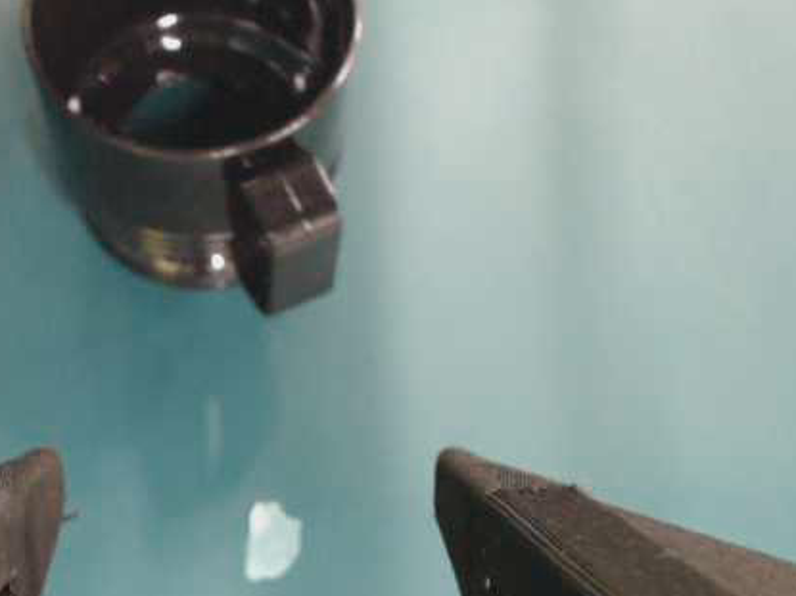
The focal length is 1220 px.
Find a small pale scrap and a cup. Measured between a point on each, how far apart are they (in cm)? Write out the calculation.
Small pale scrap: at (275, 535), depth ≈ 28.2 cm
Cup: at (194, 79), depth ≈ 31.8 cm
Difference across the image ≈ 11.7 cm
Depth difference = 31.8 - 28.2 = 3.6 cm
Straight-line distance = sqrt(difference across the image^2 + depth difference^2) = sqrt(11.7^2 + 3.6^2) = 12.2 cm
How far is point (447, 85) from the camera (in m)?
0.33
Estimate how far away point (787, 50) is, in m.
0.34
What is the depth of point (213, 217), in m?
0.27
